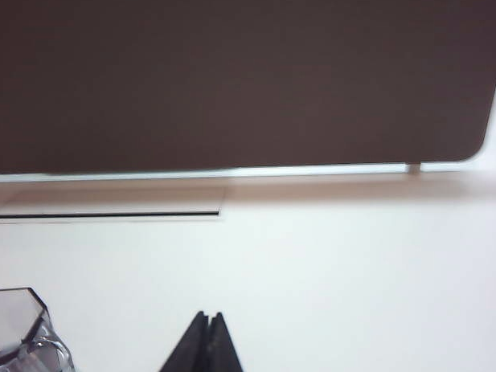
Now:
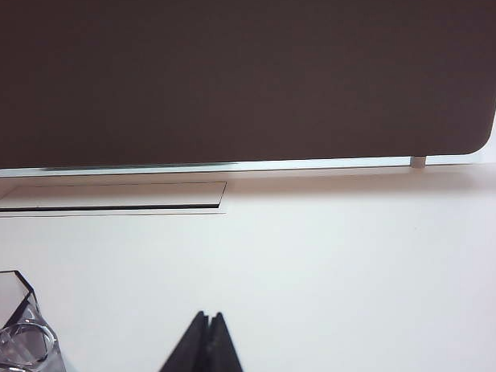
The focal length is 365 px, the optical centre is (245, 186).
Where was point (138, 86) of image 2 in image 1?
[140, 94]
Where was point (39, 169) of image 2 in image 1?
[43, 174]
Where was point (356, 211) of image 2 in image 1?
[353, 219]
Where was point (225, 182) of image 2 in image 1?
[225, 189]
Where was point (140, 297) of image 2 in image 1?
[144, 306]
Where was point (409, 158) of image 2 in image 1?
[404, 165]
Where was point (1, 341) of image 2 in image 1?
[19, 358]
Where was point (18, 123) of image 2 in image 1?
[21, 130]
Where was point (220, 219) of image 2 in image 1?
[220, 226]
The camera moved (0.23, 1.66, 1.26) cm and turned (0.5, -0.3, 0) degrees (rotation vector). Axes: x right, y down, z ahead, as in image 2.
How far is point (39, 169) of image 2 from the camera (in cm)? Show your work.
In image 1: (43, 174)
Lens distortion: small
Without the rotation = (43, 174) rotated by (-0.5, 0.3, 0) degrees = (46, 177)
Shift in y = 177 − 169 = 8 px, too small to triangulate
Depth ≈ 70.0 cm
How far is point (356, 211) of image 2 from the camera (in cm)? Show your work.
In image 1: (353, 219)
Lens distortion: small
Without the rotation = (353, 219) rotated by (-0.5, 0.3, 0) degrees = (355, 222)
Shift in y = 222 − 211 = 11 px
Pixels from centre = 222 − 186 = 36 px
Depth = (focal length × move down − pixels from centre × move ahead) / shift = (365 × 1.66 − 36 × 1.26) / 11 = (605.9 − 45.36) / 11 = 560.54 / 11 = 51.0 cm
